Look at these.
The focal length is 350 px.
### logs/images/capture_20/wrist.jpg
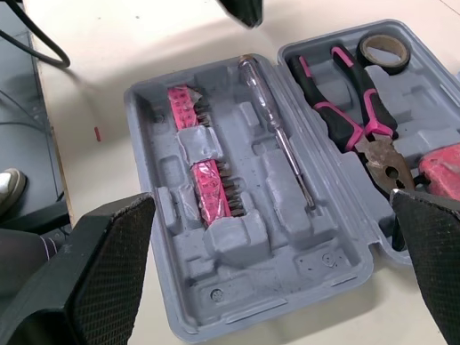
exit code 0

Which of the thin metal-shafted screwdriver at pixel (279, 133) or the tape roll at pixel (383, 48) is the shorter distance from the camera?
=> thin metal-shafted screwdriver
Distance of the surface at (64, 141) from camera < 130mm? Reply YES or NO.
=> NO.
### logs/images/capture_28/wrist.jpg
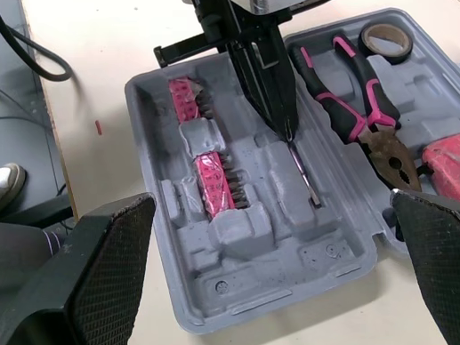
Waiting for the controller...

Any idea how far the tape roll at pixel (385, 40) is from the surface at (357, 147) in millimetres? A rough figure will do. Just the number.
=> 122
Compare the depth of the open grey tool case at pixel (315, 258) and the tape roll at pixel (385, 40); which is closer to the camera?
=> open grey tool case
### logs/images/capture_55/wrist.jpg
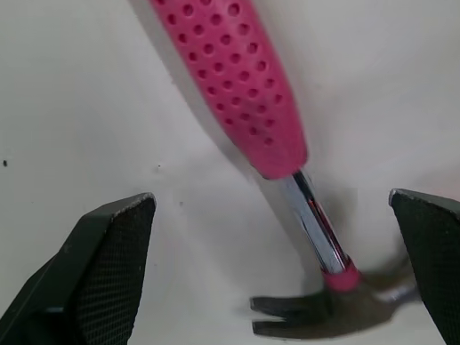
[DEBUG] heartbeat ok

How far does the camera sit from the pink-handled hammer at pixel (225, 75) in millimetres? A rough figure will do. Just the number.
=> 82
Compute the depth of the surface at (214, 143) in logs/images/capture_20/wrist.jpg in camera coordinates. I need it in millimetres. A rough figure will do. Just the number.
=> 256
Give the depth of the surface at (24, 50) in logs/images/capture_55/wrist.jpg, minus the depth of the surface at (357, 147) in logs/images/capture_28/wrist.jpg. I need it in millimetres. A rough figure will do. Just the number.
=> -142
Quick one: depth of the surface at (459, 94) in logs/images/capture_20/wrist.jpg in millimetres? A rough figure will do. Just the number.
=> 259
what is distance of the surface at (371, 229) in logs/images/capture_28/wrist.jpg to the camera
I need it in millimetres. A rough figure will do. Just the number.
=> 205
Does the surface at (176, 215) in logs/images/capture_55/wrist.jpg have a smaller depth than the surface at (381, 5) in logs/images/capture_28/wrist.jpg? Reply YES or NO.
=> YES.
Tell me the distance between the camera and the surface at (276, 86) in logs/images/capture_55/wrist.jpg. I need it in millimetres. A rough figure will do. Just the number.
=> 85
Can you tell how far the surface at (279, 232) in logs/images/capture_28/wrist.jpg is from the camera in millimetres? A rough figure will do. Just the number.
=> 218
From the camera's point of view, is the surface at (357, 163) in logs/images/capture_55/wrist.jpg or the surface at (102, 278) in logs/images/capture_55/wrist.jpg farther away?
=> surface at (357, 163) in logs/images/capture_55/wrist.jpg
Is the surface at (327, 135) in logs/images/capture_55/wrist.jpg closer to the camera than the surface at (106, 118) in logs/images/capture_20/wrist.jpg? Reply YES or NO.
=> YES.
